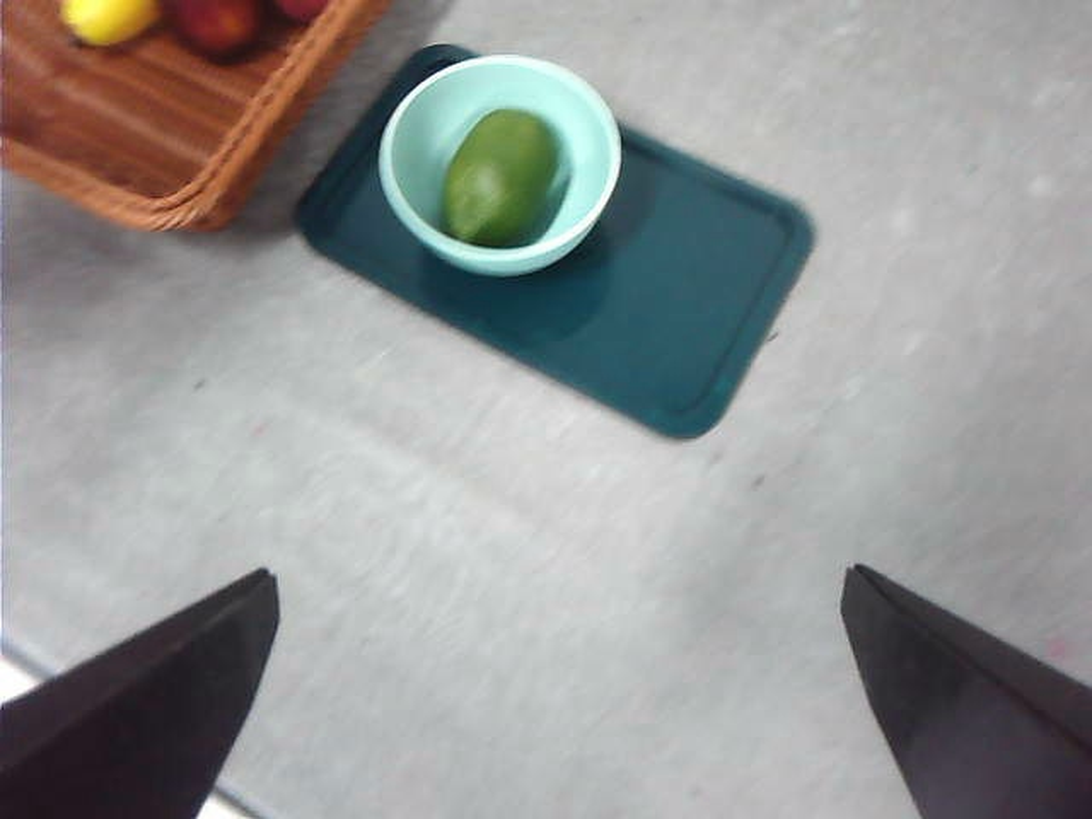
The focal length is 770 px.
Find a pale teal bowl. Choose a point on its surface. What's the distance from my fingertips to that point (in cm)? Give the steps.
Where the fingertips would meet: pixel (565, 592), depth ≈ 12.3 cm
Pale teal bowl: pixel (441, 110), depth ≈ 42.1 cm
Forward = object depth - fingertip depth = 42.1 - 12.3 = 29.8 cm
Right of the fingertips ≈ -6.6 cm
Down from the fingertips ≈ -19.2 cm
Straight-line distance = sqrt(forward^2 + right^2 + down^2) = sqrt(29.8^2 + (-6.6)^2 + (-19.2)^2) = 36.1 cm
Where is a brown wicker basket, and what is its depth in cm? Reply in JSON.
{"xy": [154, 135], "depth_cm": 46.2}
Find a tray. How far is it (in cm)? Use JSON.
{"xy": [650, 319], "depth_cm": 43.2}
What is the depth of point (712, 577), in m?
0.387
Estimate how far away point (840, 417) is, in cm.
41.6
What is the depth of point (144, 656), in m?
0.093
